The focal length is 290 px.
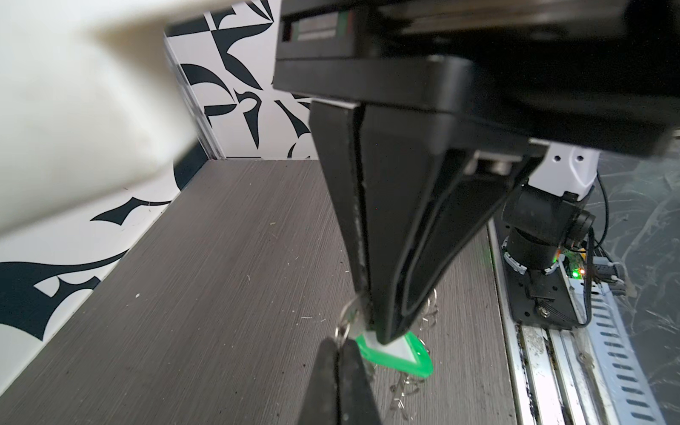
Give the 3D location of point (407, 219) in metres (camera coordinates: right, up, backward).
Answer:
(0.016, -0.001, -0.067)

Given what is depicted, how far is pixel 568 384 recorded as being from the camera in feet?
1.090

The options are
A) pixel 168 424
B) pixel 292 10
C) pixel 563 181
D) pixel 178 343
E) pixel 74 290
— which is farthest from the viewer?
pixel 74 290

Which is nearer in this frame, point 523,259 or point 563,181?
point 563,181

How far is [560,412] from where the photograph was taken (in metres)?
0.320

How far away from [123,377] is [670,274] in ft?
2.515

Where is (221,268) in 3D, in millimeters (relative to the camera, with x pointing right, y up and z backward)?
(-221, -96, -535)

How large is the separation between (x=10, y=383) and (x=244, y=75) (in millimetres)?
677

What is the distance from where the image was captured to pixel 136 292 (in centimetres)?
53.2

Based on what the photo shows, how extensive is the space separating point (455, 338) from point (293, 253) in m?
0.288

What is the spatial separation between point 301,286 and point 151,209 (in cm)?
47.2

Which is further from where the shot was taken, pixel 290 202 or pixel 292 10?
pixel 290 202

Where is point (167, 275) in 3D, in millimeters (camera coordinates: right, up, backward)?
(-331, -111, -549)

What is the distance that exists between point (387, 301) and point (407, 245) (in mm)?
25

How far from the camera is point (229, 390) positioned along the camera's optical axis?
0.390 meters

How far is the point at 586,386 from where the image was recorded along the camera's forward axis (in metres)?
0.327

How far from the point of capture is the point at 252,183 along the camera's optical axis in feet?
2.318

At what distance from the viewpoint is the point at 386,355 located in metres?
0.117

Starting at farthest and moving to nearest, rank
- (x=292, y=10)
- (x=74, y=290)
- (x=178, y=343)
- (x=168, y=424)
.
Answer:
(x=74, y=290), (x=178, y=343), (x=168, y=424), (x=292, y=10)

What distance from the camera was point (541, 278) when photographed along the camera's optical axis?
1.331 ft

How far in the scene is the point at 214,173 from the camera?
777 mm

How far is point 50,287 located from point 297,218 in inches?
18.16

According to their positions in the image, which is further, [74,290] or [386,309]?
[74,290]
